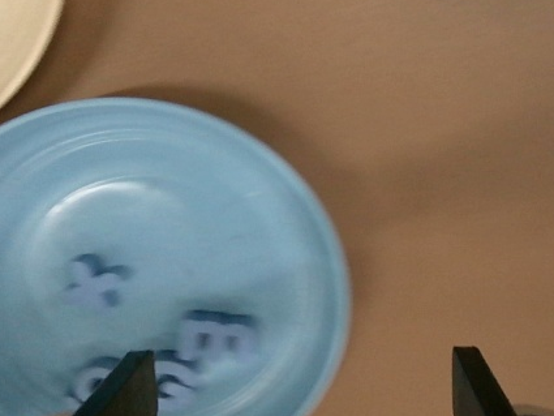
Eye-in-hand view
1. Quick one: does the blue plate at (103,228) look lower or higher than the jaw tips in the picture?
higher
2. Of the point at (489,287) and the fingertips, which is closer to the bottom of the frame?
the fingertips
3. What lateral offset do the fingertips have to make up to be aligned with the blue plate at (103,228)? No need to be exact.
10 cm to the left
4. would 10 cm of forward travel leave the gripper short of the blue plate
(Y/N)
N
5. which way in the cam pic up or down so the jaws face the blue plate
up
